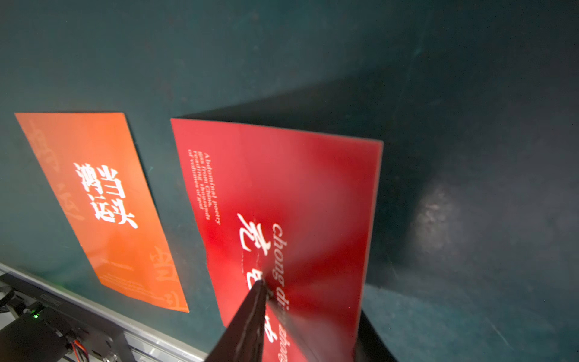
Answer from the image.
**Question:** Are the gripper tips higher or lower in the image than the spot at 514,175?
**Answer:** Lower.

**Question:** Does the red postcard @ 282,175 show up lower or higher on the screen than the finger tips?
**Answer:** Higher.

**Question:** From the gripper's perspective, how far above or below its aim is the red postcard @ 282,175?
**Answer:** Up: 0.06 m.

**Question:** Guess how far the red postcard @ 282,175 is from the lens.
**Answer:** Roughly 0.07 m.

